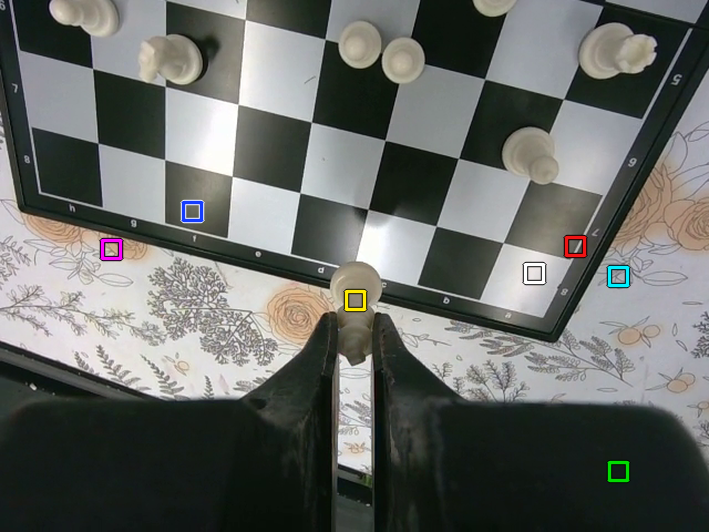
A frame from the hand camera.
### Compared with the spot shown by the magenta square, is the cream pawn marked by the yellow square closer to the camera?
Yes

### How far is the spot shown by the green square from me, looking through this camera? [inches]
Roughly 1.2 inches

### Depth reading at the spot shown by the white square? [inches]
Roughly 7.9 inches

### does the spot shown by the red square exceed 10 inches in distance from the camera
No

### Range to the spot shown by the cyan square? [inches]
Roughly 8.5 inches

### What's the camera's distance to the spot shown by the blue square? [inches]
Roughly 8.1 inches

